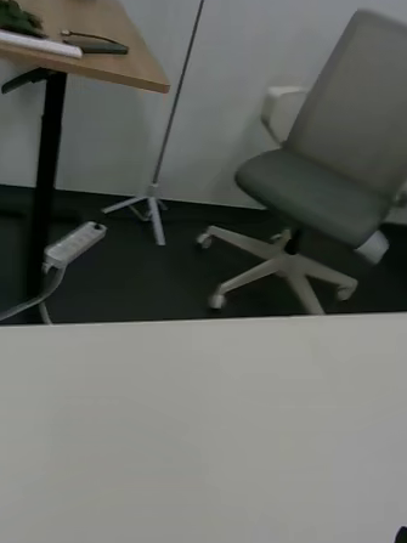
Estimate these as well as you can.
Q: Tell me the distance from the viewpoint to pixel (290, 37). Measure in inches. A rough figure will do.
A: 73 in
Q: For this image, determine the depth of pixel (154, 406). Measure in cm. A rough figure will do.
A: 41 cm
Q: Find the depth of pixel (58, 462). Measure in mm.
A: 341 mm
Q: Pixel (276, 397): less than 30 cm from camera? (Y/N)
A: N
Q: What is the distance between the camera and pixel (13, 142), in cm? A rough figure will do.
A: 178 cm
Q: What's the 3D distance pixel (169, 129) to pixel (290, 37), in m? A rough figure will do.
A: 0.56 m
